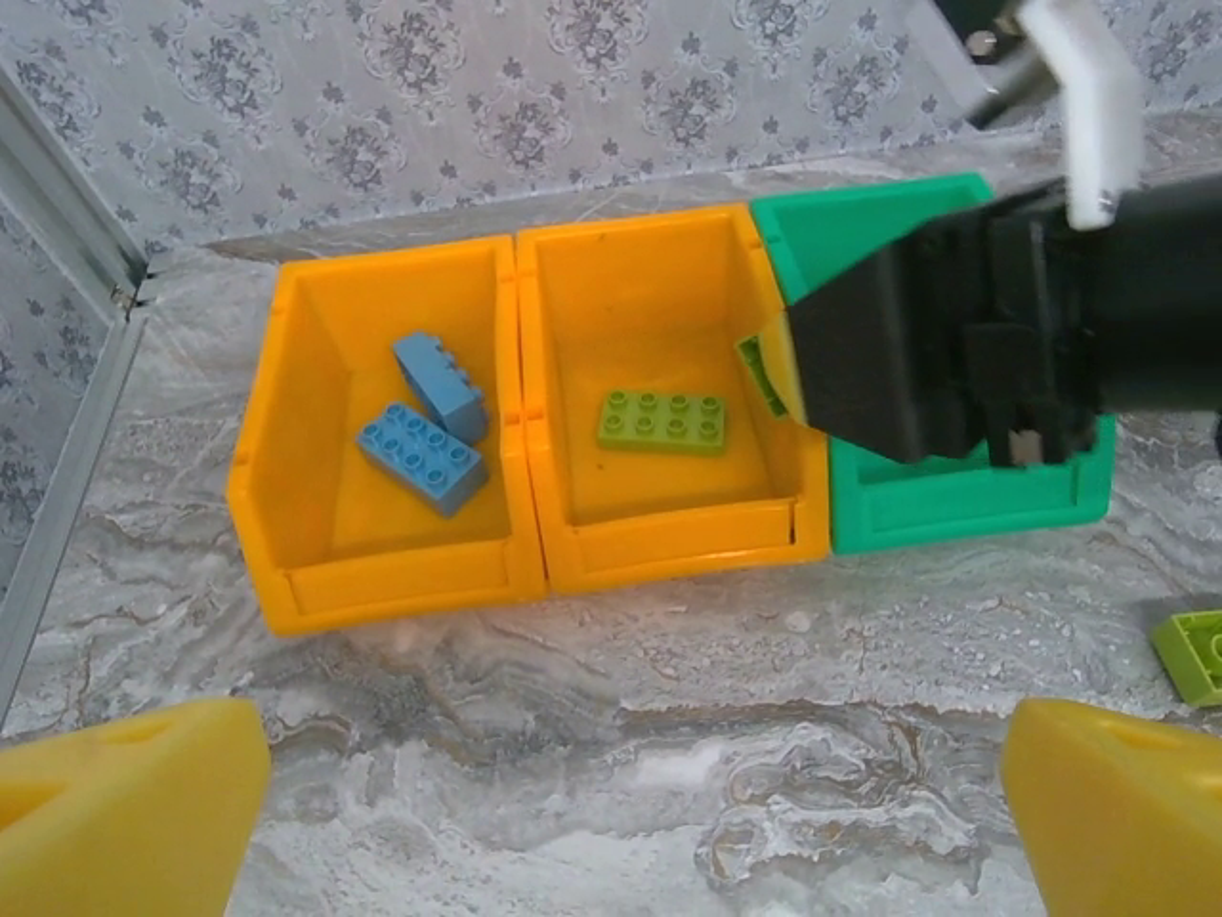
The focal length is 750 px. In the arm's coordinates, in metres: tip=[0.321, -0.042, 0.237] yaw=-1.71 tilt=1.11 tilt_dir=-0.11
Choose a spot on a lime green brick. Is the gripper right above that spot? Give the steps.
Lime green brick: pixel (1186, 639)
Going straight down, the gripper lands: below the picture
Error right in the picture ≈ 0.207 m
Error up in the picture ≈ 0.096 m
Picture right, in the arm's axes = (cos(yaw), sin(yaw)) = (cos(-1.71), sin(-1.71)) = (-0.139, -0.990)
Picture up, in the arm's axes = (-sin(yaw), cos(yaw)) = (0.990, -0.139)
Move = error right · picture right + error up · picture up = 0.207 · (-0.139, -0.990) + 0.096 · (0.990, -0.139) = (0.066, -0.218) m
New position = tip + move = (0.321, -0.042) + (0.066, -0.218) = (0.387, -0.260) m
Distance to move = √(0.066² + (-0.218)²) = 0.228 m
Lined up (within 0.02 m)? 0.228 ≥ 0.02, so no
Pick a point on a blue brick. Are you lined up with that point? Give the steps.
Blue brick: pixel (440, 467)
Going straight down, the gripper lands: below the picture
Error right in the picture ≈ -0.106 m
Error up in the picture ≈ 0.192 m
Picture right, in the arm's axes = (cos(yaw), sin(yaw)) = (cos(-1.71), sin(-1.71)) = (-0.139, -0.990)
Picture up, in the arm's axes = (-sin(yaw), cos(yaw)) = (0.990, -0.139)
Move = error right · picture right + error up · picture up = -0.106 · (-0.139, -0.990) + 0.192 · (0.990, -0.139) = (0.205, 0.078) m
New position = tip + move = (0.321, -0.042) + (0.205, 0.078) = (0.526, 0.036) m
Distance to move = √(0.205² + 0.078²) = 0.219 m
Lined up (within 0.02 m)? 0.219 ≥ 0.02, so no
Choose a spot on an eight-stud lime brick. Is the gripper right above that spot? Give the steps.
Eight-stud lime brick: pixel (646, 421)
Going straight down, the gripper lands: below the picture
Error right in the picture ≈ -0.005 m
Error up in the picture ≈ 0.222 m
Picture right, in the arm's axes = (cos(yaw), sin(yaw)) = (cos(-1.71), sin(-1.71)) = (-0.139, -0.990)
Picture up, in the arm's axes = (-sin(yaw), cos(yaw)) = (0.990, -0.139)
Move = error right · picture right + error up · picture up = -0.005 · (-0.139, -0.990) + 0.222 · (0.990, -0.139) = (0.220, -0.026) m
New position = tip + move = (0.321, -0.042) + (0.220, -0.026) = (0.541, -0.068) m
Distance to move = √(0.220² + (-0.026)²) = 0.222 m
Lined up (within 0.02 m)? 0.222 ≥ 0.02, so no
